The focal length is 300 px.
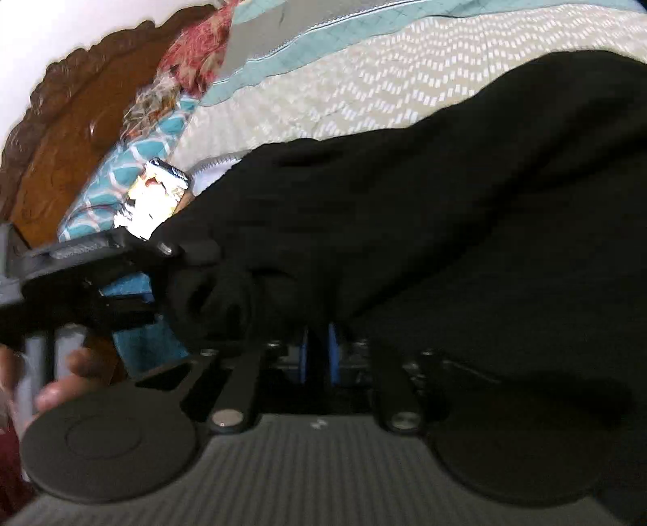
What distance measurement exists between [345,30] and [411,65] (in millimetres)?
221

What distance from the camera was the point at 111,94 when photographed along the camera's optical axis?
0.727 m

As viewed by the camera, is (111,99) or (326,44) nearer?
(326,44)

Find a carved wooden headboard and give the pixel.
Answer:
[68,134]

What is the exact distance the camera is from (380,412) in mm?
60

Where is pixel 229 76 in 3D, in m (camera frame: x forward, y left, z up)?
(0.567, 0.210, 0.425)

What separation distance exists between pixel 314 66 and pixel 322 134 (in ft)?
0.740

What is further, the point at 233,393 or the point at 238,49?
the point at 238,49

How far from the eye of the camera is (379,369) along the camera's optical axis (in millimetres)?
80

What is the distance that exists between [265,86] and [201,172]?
9.33 inches

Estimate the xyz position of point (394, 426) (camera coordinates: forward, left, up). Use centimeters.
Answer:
(5.6, -1.5, -3.4)

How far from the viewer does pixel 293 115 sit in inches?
11.93

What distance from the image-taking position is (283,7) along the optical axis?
0.516 metres

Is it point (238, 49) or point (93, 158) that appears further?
point (93, 158)

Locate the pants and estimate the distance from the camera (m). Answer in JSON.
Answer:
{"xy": [445, 226], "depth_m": 0.121}

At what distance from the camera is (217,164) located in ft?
1.130

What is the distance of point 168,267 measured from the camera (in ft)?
0.561

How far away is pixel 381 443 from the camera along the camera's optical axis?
0.052 meters

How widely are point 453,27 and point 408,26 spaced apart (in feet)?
0.239
